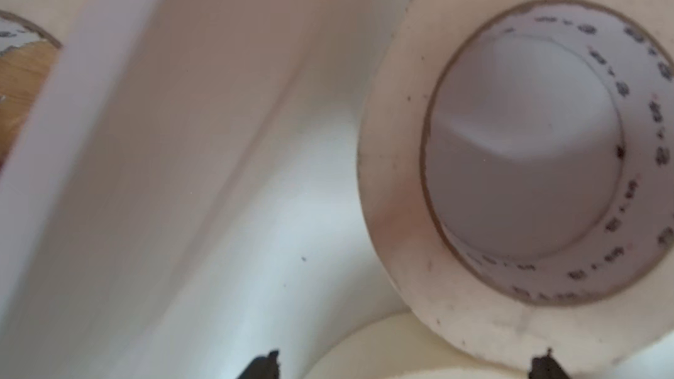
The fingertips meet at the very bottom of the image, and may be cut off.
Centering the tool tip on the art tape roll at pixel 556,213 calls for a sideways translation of 6 centimetres right.
